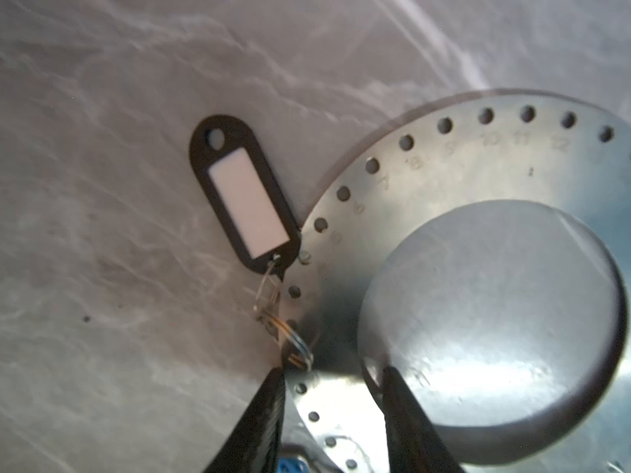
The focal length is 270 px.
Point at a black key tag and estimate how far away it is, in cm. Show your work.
Pixel: (229, 164)
Edge pixels: (214, 211), (276, 181)
Span in pixels = sqrt((276 - 214)**2 + (211 - 181)**2) = 69 px
Physical span ~ 2.2 cm
Distance from the camera = focal length * physical span / span in pixels = 270 * 2.2 / 69 = 8.6 cm
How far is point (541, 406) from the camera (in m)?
0.096
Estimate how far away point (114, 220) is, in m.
0.090
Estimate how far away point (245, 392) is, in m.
0.101
